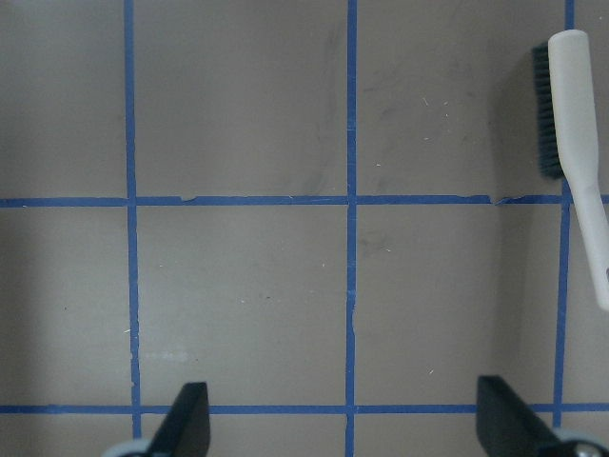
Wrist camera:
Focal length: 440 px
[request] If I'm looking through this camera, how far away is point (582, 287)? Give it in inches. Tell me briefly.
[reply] 19.3 inches, roughly.
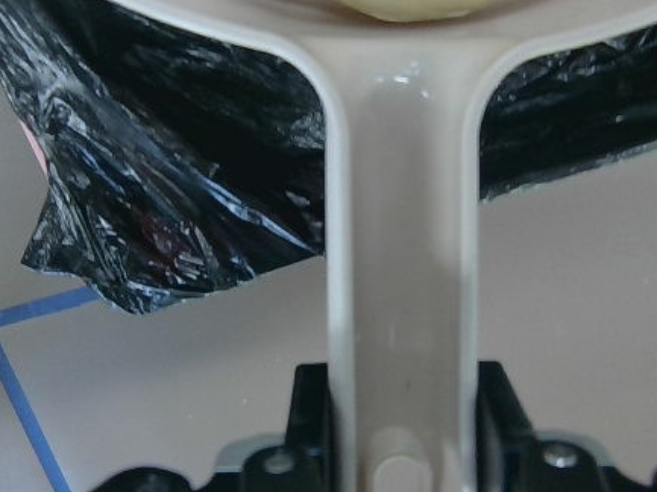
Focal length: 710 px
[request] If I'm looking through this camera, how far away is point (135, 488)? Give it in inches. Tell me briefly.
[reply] 4.1 inches, roughly.
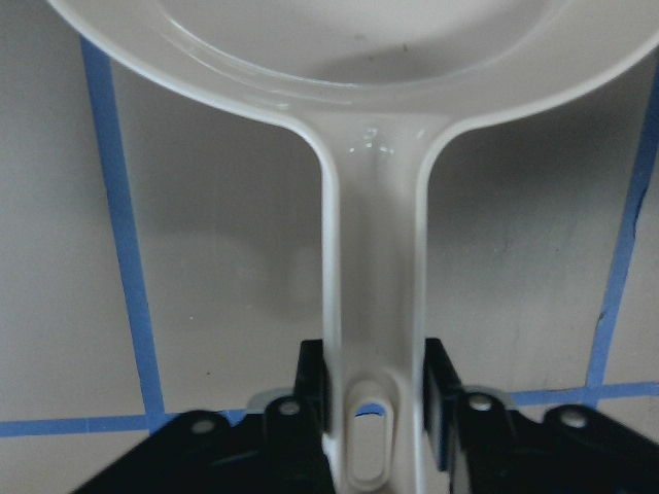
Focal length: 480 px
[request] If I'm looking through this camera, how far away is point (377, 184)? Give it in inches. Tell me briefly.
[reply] 6.0 inches, roughly.
